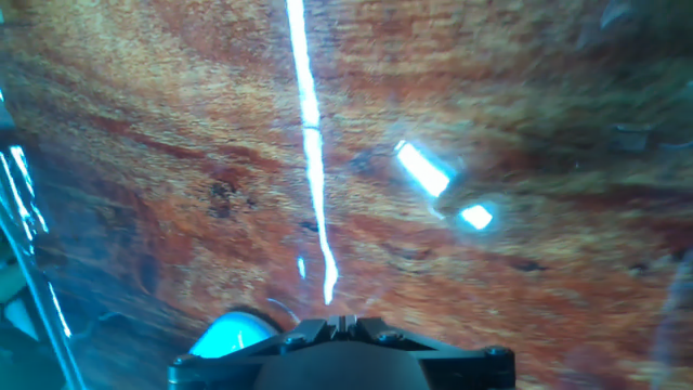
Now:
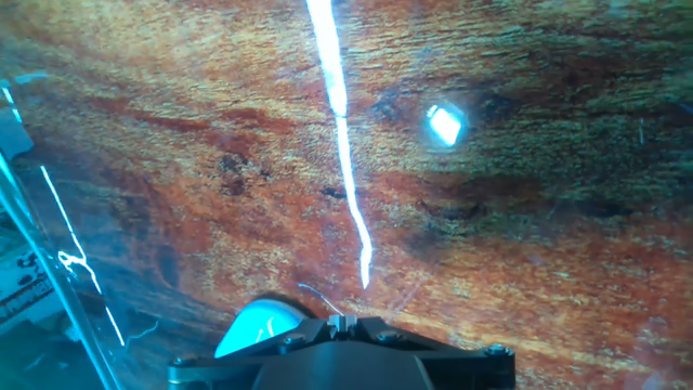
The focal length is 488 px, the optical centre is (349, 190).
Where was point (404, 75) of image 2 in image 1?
[378, 141]
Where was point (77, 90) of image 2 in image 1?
[80, 107]
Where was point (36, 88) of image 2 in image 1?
[38, 98]
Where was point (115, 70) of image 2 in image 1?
[122, 97]
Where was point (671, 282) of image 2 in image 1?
[574, 325]
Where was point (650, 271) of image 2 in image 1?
[559, 315]
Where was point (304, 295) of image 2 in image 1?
[275, 310]
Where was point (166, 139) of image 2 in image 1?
[162, 161]
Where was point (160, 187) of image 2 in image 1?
[150, 203]
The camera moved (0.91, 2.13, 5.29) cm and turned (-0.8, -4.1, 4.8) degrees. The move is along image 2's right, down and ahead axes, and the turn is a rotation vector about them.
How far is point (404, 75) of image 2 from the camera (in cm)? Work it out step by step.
Match in image 1: (378, 141)
Lens distortion: small
With the camera's turn undone = (378, 141) rotated by (0.8, 4.1, -4.8) degrees = (409, 130)
Parallax in y = 130 - 75 = 55 px
Pixels from centre = 130 - 190 = -60 px
Depth = (focal length * move down - pixels from centre * move ahead) / parallax = (488 * 2.13 - (-60) * 5.29) / 55 = (1039.44 - (-317.4)) / 55 = 1356.84 / 55 = 24.7 cm
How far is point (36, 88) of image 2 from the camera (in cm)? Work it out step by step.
Match in image 1: (38, 98)
Lens distortion: small
With the camera's turn undone = (38, 98) rotated by (0.8, 4.1, -4.8) degrees = (78, 119)
Parallax in x = 78 - 36 = 42 px
Pixels from centre = 78 - 349 = -271 px
Depth = (focal length * move right - pixels from centre * move ahead) / parallax = (488 * 0.91 - (-271) * 5.29) / 42 = (444.08 - (-1433.59)) / 42 = 1877.67 / 42 = 44.7 cm
